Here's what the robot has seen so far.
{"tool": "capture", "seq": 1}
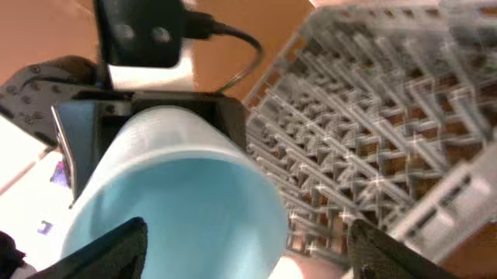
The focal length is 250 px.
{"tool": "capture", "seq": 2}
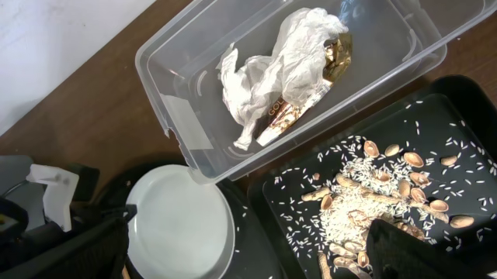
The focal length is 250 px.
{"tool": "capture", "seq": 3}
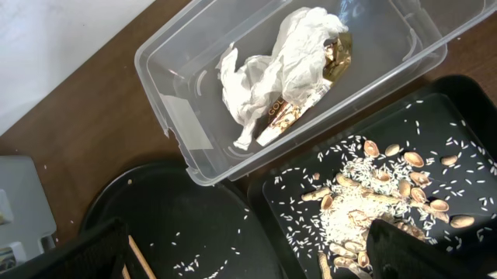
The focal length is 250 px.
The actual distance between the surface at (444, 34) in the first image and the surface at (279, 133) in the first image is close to thirty-four centimetres.
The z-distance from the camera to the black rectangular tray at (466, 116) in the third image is twenty-eight centimetres.
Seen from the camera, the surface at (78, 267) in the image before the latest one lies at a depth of seven centimetres.
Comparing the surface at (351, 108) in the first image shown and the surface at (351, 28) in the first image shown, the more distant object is the surface at (351, 28) in the first image shown.
